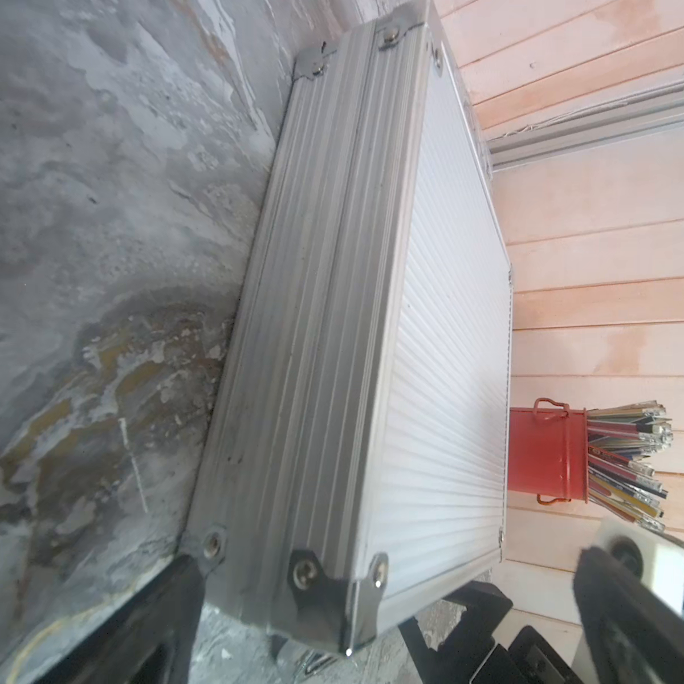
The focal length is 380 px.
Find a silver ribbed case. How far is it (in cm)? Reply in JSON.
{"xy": [348, 507], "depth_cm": 9.8}
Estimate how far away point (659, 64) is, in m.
0.460
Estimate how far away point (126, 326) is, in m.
0.106
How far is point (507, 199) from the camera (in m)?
0.607
